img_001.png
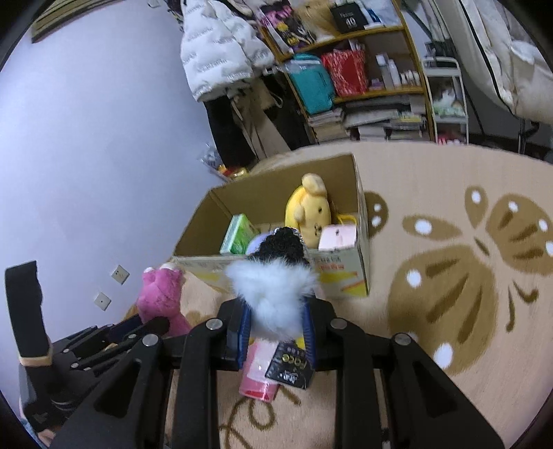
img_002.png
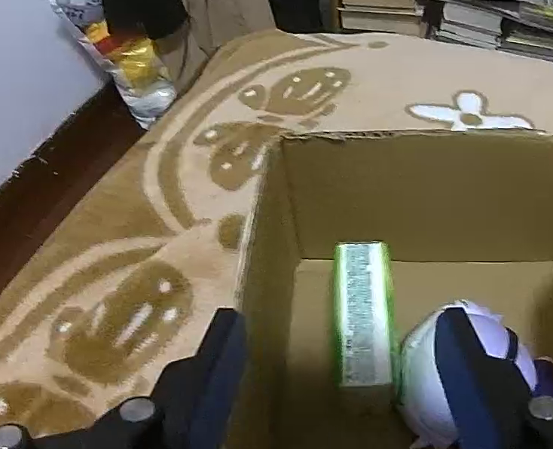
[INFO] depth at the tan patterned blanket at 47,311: 13 inches
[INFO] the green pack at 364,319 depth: 8 inches
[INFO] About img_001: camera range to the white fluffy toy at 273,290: 4 inches
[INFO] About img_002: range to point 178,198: 15 inches
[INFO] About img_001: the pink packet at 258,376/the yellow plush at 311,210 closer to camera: the pink packet
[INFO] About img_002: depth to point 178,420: 3 inches
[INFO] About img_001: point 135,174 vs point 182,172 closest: point 135,174
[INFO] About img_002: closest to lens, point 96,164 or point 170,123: point 170,123
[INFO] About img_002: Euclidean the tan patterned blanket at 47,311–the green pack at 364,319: 10 inches
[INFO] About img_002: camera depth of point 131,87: 44 inches
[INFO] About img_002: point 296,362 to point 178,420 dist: 7 inches
